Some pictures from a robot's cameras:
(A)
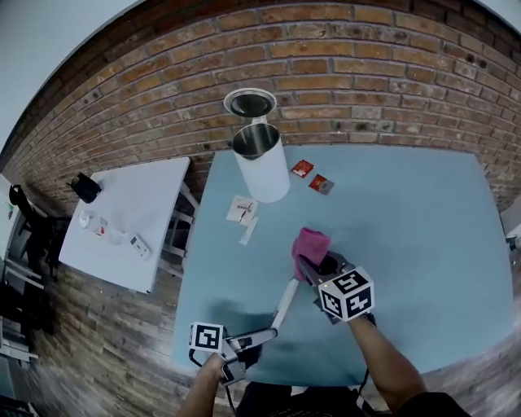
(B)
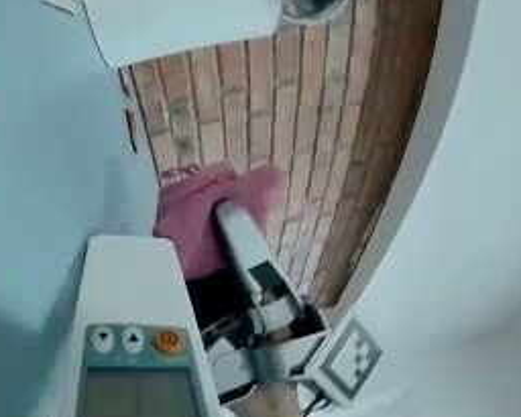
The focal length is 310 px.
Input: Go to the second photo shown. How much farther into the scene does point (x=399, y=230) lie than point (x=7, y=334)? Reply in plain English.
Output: Roughly 0.831 meters.
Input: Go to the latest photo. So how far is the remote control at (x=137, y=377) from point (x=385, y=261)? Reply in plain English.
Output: Around 1.018 meters, point to point.
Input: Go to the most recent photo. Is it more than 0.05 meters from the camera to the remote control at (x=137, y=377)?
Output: yes
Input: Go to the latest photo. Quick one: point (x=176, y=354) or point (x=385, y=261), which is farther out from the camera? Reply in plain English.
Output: I think point (x=385, y=261).
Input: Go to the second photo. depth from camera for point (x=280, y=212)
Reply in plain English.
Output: It's about 0.954 meters away.
